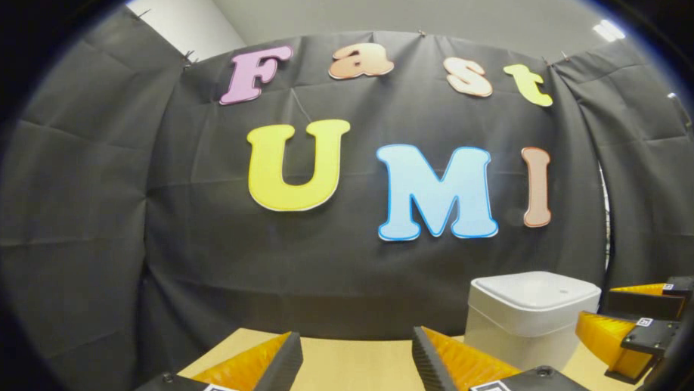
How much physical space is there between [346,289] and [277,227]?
1.034 feet

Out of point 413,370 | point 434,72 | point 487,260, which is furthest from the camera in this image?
point 434,72

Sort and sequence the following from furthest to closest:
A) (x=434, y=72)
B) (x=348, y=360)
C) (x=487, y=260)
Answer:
(x=434, y=72), (x=487, y=260), (x=348, y=360)

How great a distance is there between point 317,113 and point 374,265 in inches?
24.54

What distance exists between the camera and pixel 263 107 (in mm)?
848

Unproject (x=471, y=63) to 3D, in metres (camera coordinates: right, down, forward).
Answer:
(0.558, -0.728, 0.863)

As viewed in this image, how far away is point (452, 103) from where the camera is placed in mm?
817

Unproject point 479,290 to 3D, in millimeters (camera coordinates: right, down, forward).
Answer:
(255, 199, 378)

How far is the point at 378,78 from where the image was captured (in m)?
0.851

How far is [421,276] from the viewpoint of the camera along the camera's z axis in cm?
68.9

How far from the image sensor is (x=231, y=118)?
33.22 inches

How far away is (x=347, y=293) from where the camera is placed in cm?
70.1

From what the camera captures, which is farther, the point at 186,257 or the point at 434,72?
the point at 434,72

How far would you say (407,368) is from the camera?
0.461m

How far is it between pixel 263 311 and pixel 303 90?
0.929m

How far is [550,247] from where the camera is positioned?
677 millimetres

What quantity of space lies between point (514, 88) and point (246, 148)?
1197 millimetres

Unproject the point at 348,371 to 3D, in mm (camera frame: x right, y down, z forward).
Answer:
(1, 502, 459)

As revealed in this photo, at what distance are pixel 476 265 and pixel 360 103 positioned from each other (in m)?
0.755

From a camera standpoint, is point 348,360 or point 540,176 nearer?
point 348,360

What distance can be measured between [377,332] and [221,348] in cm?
51.2

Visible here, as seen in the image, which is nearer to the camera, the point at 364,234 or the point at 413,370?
the point at 413,370

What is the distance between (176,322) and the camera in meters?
0.685
